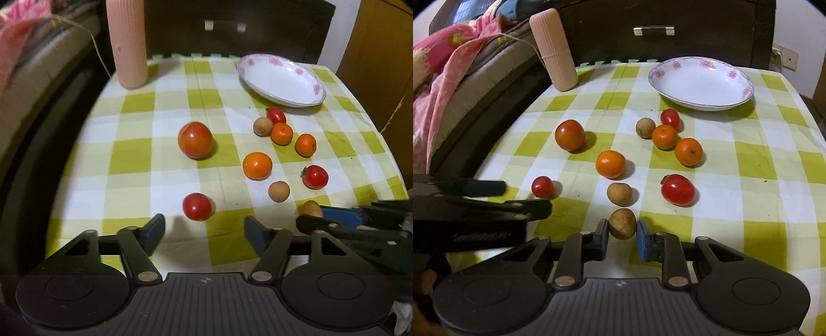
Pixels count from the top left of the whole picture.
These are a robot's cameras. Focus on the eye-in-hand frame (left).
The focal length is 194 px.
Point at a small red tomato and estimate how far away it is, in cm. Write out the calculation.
Location: (196, 207)
Edge pixels: (182, 207), (213, 207)
Apparent size = 213 - 182 = 31 px
Actual size ≈ 3.1 cm
Depth = focal length · actual size / apparent size = 194 · 3.1 / 31 = 19.4 cm
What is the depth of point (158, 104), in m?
0.294
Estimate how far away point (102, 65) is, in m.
0.340
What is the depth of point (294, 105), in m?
0.276
